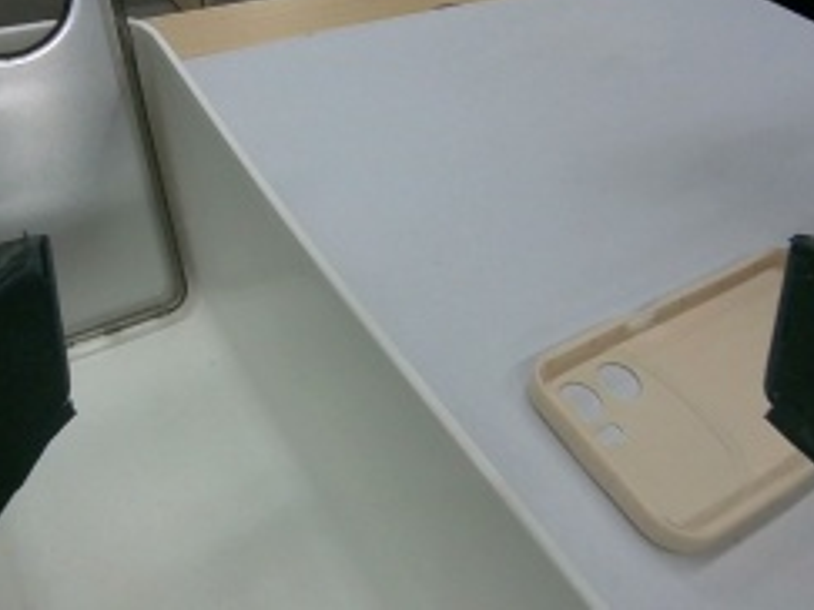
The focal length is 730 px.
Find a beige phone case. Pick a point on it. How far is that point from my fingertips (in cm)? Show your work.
Where the fingertips would meet: at (419, 256), depth: about 11.4 cm
Beige phone case: at (648, 390), depth: about 28.4 cm
Forward = object depth - fingertip depth = 28.4 - 11.4 = 17.0 cm
Right of the fingertips: about 10.4 cm
Down from the fingertips: about 6.4 cm
Total distance = sqrt(forward^2 + right^2 + down^2) = sqrt(17.0^2 + 10.4^2 + 6.4^2) = 20.9 cm
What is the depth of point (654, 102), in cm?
46.0
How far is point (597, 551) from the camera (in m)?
0.232
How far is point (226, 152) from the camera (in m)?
0.222
